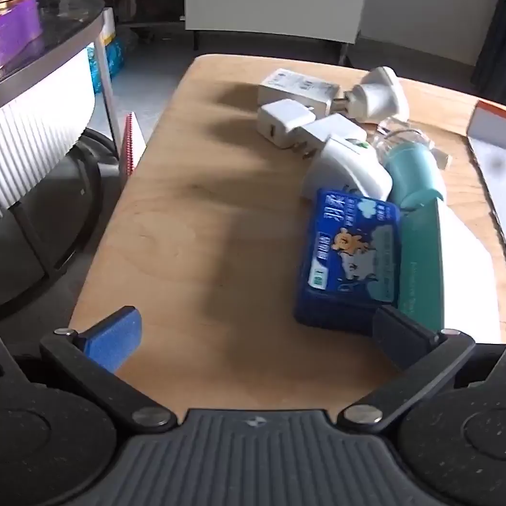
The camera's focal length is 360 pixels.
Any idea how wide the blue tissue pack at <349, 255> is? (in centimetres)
5.6

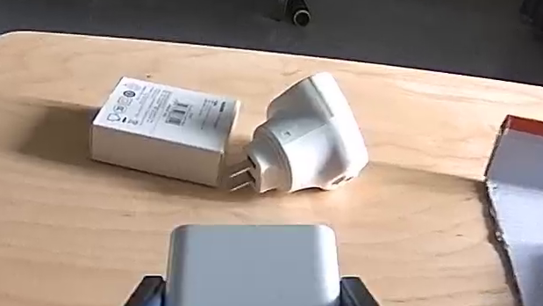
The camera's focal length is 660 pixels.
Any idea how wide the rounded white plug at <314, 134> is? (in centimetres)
6.1

